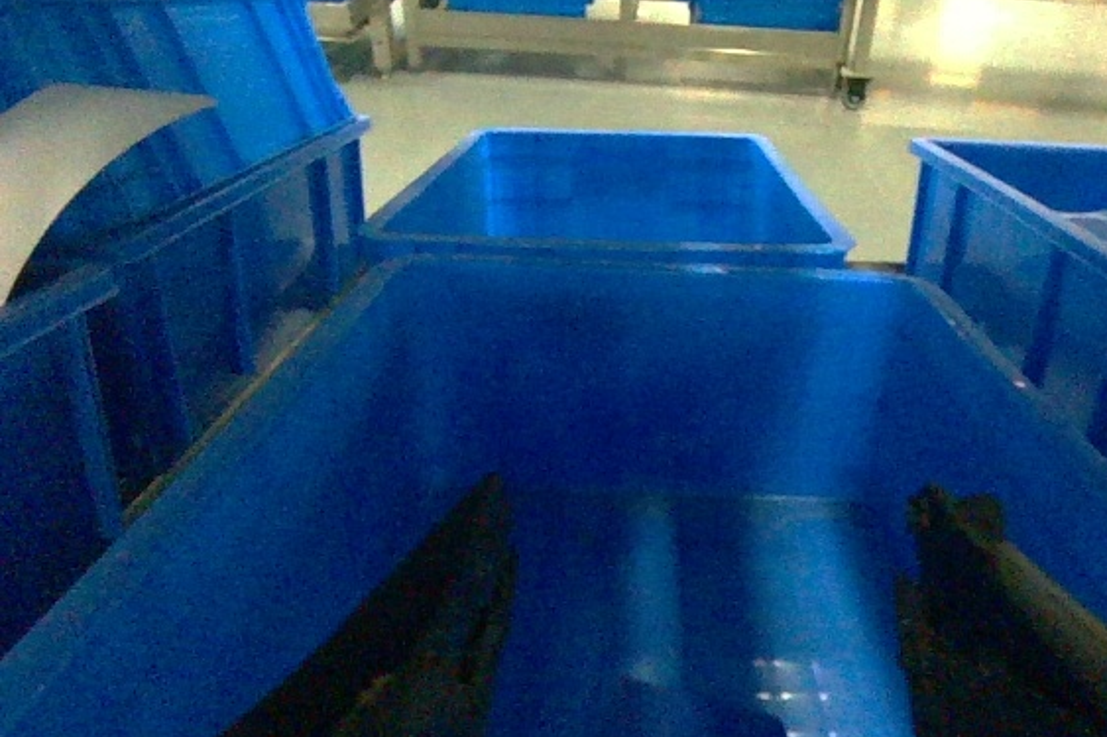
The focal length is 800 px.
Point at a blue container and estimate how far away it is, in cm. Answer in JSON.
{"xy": [575, 195], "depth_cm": 88.5}
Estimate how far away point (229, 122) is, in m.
0.596
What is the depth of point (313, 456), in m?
0.328
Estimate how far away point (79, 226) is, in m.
0.450
